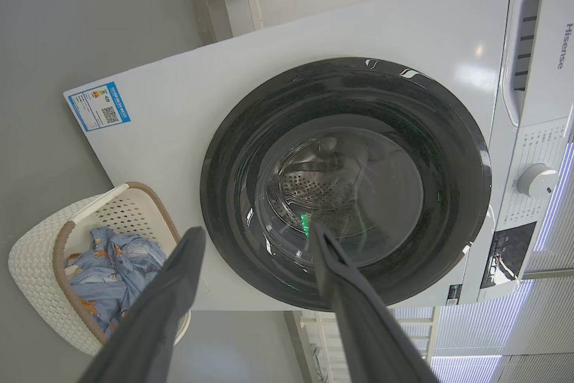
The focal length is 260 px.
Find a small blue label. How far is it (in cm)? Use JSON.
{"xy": [100, 110], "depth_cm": 43.7}
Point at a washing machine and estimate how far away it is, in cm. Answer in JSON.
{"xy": [346, 120], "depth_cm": 38.5}
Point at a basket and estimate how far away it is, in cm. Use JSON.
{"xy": [126, 209], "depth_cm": 49.0}
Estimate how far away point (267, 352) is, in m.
1.300
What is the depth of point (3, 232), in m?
0.348
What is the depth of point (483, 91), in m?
0.345
